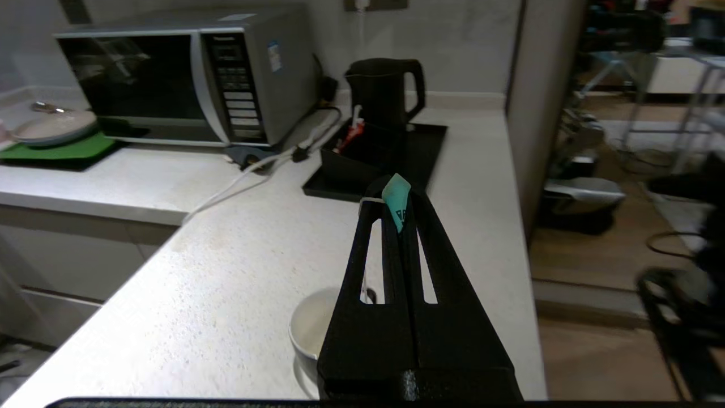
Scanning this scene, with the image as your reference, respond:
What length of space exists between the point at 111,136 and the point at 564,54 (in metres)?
1.19

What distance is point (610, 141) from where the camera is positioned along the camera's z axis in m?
2.70

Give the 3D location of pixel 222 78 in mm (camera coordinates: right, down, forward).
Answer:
(-300, -276, 781)

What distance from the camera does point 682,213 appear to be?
2.00 metres

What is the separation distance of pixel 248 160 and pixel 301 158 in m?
0.12

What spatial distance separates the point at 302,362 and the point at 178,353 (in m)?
0.20

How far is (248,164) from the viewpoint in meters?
0.83

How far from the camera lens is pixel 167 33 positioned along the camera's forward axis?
0.75m

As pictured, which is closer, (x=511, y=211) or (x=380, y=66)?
(x=511, y=211)

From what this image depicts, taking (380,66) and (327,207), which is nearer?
(327,207)

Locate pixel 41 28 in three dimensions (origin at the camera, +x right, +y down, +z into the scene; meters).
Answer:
(-1.094, -0.612, 1.247)

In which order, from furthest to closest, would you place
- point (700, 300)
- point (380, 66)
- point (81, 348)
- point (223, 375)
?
point (380, 66) > point (700, 300) > point (81, 348) > point (223, 375)

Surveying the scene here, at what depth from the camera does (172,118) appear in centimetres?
87.5

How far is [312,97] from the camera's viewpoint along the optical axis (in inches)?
42.29

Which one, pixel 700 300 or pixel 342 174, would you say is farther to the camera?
pixel 342 174

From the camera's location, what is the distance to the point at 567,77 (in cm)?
96.8

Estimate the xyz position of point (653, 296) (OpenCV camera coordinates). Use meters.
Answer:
(0.457, 0.138, 0.582)

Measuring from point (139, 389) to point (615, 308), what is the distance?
149.5cm

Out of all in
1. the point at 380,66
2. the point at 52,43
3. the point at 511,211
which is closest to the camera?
the point at 511,211

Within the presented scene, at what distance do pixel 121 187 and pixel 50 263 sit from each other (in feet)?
1.43

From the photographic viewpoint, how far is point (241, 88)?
0.79 metres

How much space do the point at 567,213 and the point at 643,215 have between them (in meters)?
0.52

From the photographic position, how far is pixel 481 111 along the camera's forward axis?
102.8 cm
